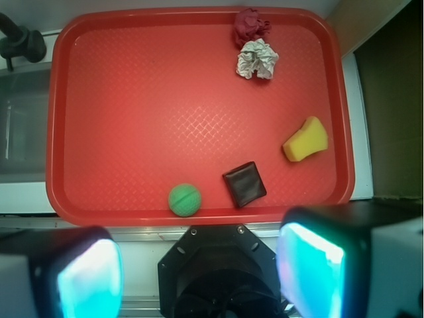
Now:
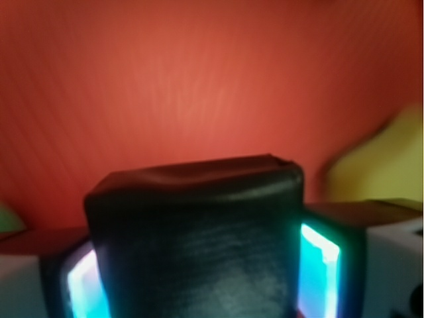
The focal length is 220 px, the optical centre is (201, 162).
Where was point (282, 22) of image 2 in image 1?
[249, 93]
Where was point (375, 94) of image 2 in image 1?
[299, 104]
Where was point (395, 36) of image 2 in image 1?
[303, 74]
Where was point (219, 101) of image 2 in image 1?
[235, 130]
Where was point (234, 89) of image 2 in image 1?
[239, 124]
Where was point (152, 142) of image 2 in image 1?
[216, 152]
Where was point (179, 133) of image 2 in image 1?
[224, 146]
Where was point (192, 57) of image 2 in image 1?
[221, 118]
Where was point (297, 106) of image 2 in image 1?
[265, 122]
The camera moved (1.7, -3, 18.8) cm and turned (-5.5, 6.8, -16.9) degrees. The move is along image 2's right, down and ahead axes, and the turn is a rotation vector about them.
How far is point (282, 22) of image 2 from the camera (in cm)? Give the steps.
In image 1: (249, 93)
Lens distortion: too large to triangulate
Depth ≈ 11.4 cm
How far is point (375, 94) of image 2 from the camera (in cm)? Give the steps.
In image 1: (299, 104)
Lens distortion: too large to triangulate
Depth ≈ 12.7 cm
